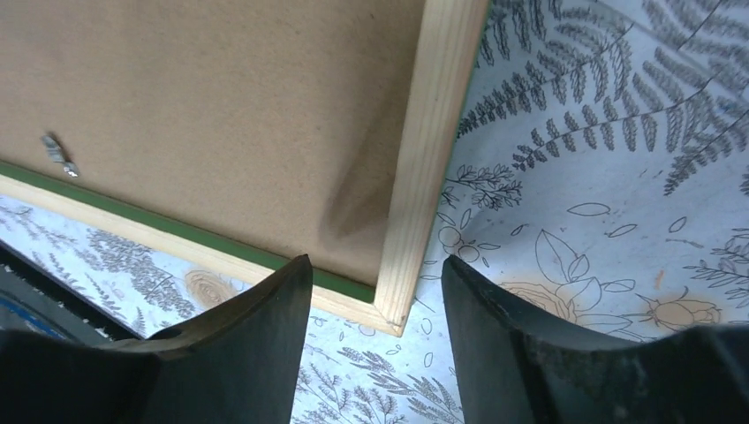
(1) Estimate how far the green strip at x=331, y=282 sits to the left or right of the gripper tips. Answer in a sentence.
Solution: Lining my fingers up with the green strip at x=331, y=282 takes a sideways move of 1.9cm to the left.
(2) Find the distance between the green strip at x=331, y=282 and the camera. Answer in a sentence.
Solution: In camera coordinates, the green strip at x=331, y=282 has a depth of 16.3cm.
